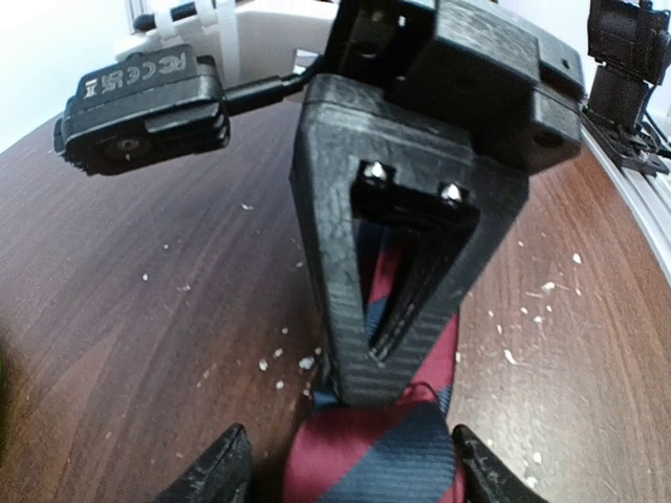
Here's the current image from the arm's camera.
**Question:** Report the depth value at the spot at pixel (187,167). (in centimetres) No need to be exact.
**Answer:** roughly 22 cm

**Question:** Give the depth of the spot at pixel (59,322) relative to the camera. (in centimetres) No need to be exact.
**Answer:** roughly 13 cm

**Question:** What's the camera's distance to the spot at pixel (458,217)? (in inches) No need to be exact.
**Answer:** roughly 4 in

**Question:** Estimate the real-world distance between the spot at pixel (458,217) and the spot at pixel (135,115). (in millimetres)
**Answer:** roughly 92 mm

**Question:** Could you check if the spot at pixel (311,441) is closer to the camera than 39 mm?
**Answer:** no

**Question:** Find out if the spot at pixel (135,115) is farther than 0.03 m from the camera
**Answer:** yes

